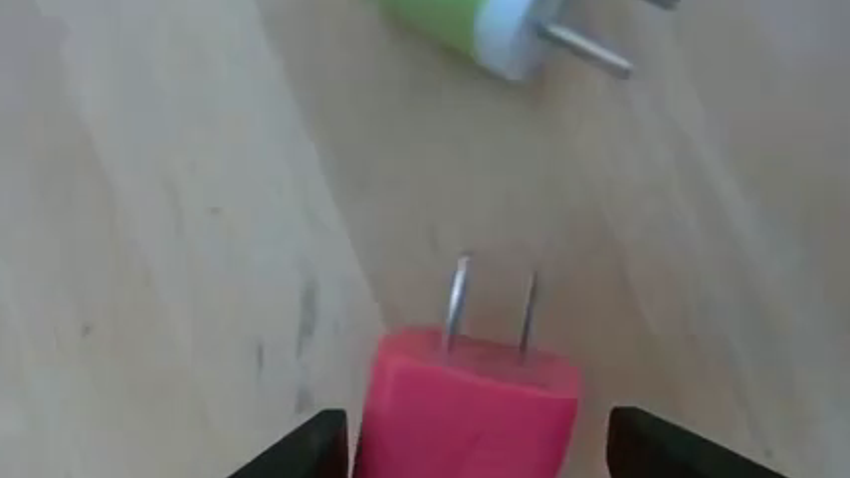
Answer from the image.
Q1. How far must I translate sideways so my jaws align with the pink plug adapter? A rough figure will do.
A1. Left: 3 millimetres.

